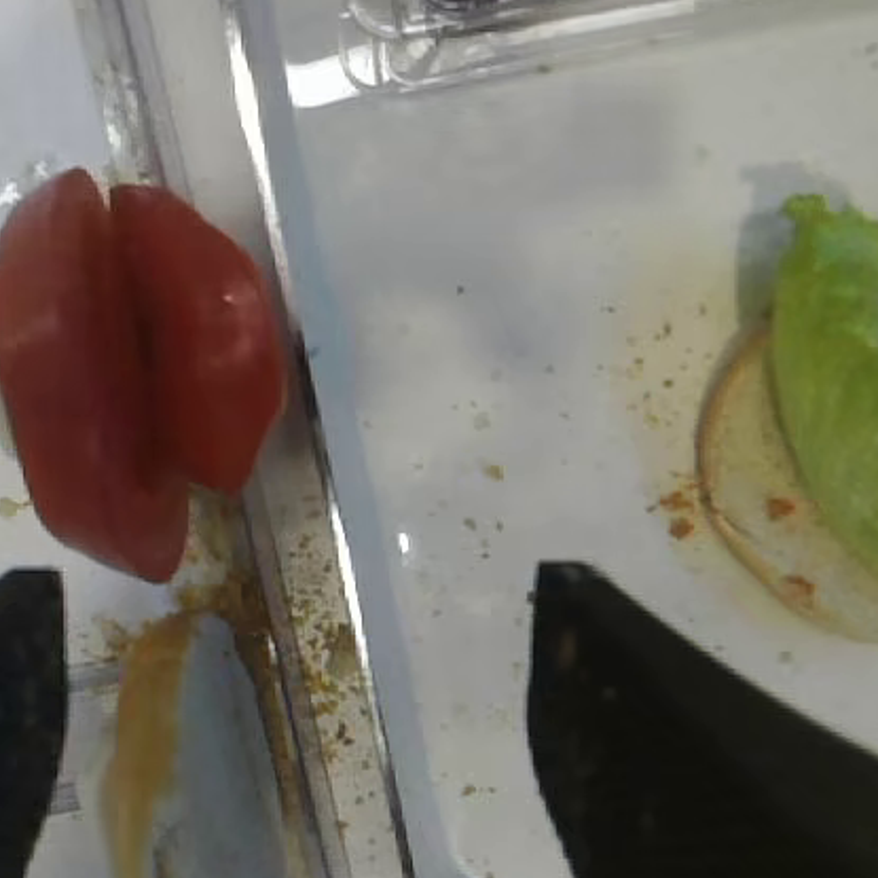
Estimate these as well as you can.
the crinkled green lettuce leaf at pixel (868, 375) vs the round red tomato slice at pixel (106, 485) closer to fingers = the round red tomato slice
